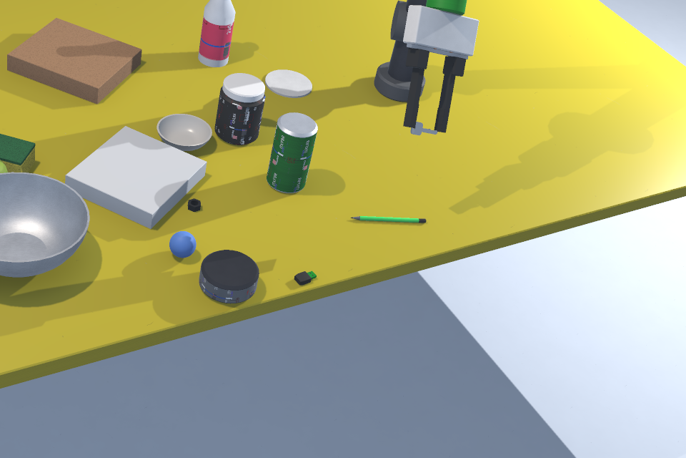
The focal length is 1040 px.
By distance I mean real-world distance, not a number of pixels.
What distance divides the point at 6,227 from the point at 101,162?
193 mm

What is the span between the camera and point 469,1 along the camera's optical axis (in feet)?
7.922

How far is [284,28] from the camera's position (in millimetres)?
2145

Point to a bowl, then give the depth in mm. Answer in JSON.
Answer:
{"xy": [184, 132], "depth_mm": 1794}

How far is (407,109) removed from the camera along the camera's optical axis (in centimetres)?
164.5

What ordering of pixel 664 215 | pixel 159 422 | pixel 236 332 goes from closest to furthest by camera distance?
pixel 159 422 → pixel 236 332 → pixel 664 215

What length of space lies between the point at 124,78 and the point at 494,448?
3.620ft

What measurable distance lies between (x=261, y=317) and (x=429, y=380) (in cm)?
41.3

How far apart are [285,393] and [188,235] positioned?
2.628 ft

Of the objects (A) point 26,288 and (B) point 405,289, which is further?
(B) point 405,289

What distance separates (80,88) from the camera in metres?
1.803

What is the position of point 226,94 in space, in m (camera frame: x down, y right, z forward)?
(-0.226, -0.196, 1.750)

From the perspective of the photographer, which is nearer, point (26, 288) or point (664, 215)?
point (26, 288)

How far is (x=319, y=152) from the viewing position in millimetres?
1838

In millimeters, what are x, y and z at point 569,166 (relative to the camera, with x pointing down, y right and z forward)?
(-118, 428, 1966)

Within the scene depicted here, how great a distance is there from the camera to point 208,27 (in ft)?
6.330

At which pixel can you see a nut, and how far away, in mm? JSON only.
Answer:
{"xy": [194, 205], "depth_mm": 1658}

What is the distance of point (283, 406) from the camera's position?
222.9 cm

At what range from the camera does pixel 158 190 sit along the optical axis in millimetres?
1620
